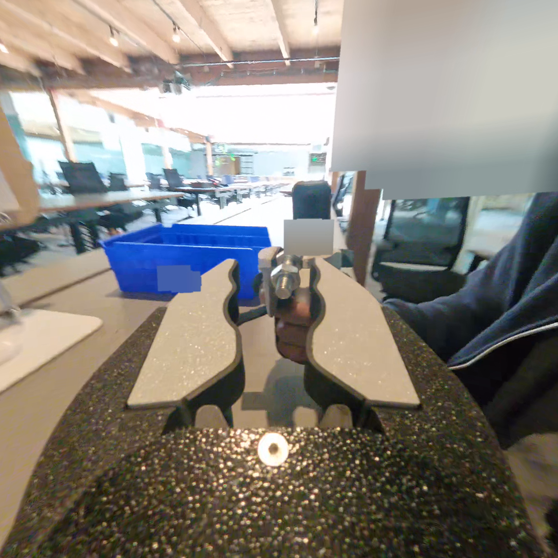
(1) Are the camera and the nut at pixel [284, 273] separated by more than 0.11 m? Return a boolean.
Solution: true
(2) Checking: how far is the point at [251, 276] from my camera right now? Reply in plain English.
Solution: Somewhere near 0.447 m.
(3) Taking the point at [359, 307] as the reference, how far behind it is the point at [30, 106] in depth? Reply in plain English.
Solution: My estimate is 4.686 m.
